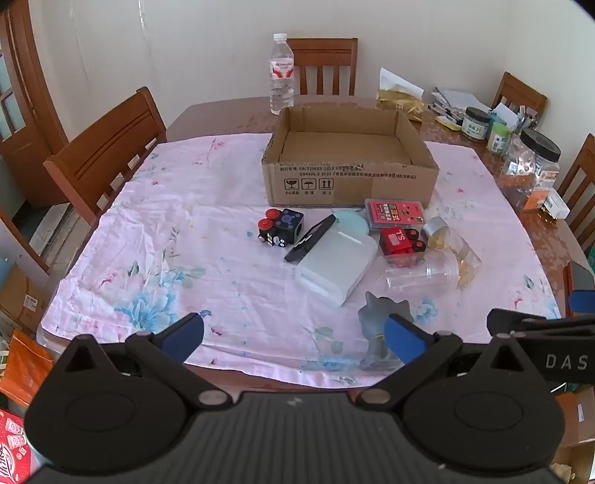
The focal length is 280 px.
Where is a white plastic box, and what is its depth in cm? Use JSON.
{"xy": [334, 266], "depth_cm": 29.6}
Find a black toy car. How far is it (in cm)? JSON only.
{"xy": [279, 227], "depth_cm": 35.0}
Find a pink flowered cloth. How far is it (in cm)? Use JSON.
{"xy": [208, 231], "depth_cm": 38.6}
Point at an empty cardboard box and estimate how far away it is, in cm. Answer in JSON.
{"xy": [349, 178], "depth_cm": 36.6}
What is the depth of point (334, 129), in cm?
54.8
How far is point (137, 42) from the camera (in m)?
1.01
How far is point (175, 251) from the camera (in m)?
0.36
